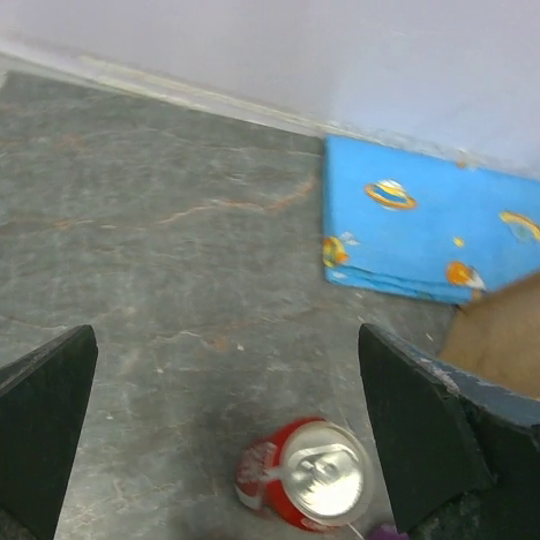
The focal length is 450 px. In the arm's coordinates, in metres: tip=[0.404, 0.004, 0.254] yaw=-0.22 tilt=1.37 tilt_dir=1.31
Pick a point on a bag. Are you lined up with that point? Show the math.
Bag: pixel (537, 335)
Where the gripper would land if lowered straight down: (173, 438)
Offset right in the image ≈ 0.257 m
Offset up in the image ≈ 0.060 m
Image right, in the arm's axes = (cos(yaw), sin(yaw)) = (cos(-0.22), sin(-0.22)) = (0.976, -0.218)
Image up, in the arm's axes = (-sin(yaw), cos(yaw)) = (0.218, 0.976)
Move = offset right · image right + offset up · image up = 0.257 · (0.976, -0.218) + 0.060 · (0.218, 0.976) = (0.264, 0.003) m
New position = tip + move = (0.404, 0.004) + (0.264, 0.003) = (0.668, 0.007) m
Length of the move = √(0.264² + 0.003²) = 0.264 m
Lined up (within 0.02 m)? 0.264 ≥ 0.02, so no
